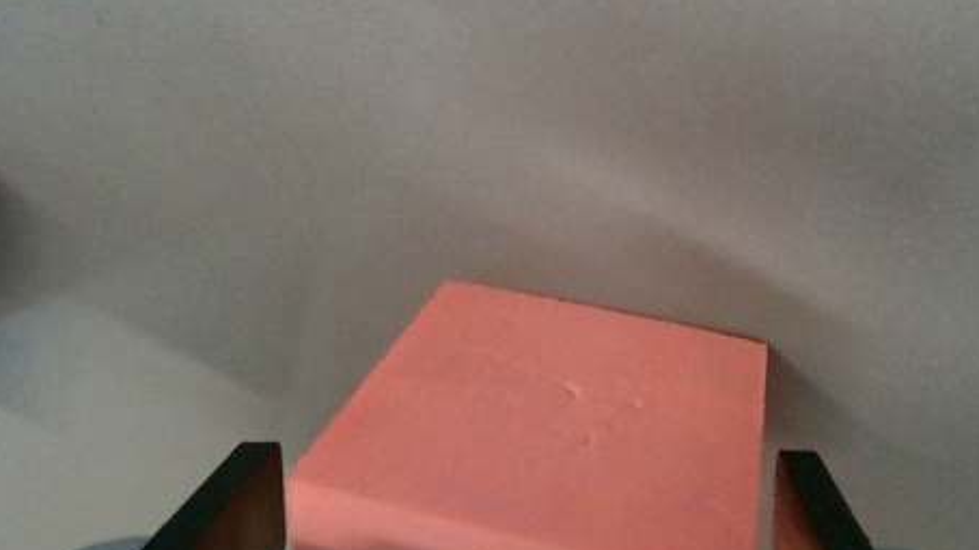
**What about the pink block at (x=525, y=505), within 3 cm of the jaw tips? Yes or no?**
no

